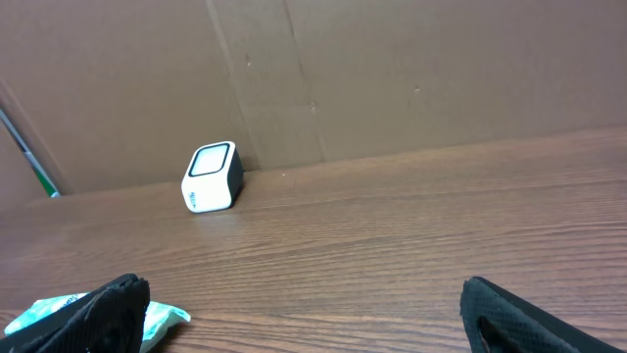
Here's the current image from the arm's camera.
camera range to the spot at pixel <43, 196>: 0.97 m
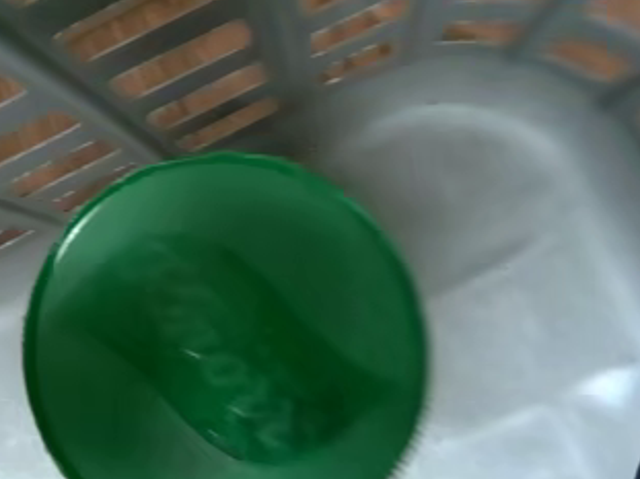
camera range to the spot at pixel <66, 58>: 0.10 m
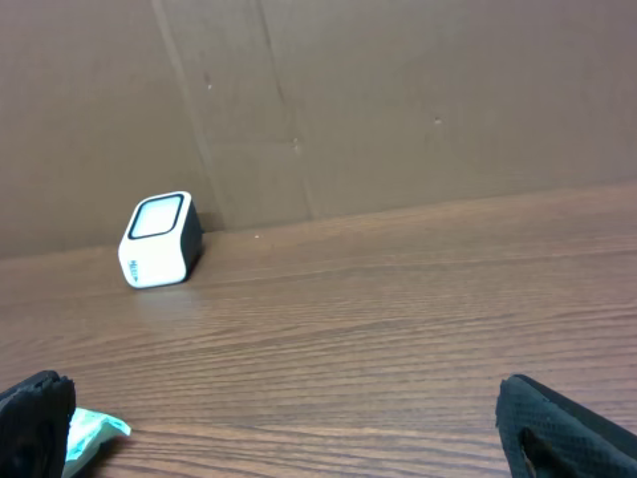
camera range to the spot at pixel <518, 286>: 0.41 m
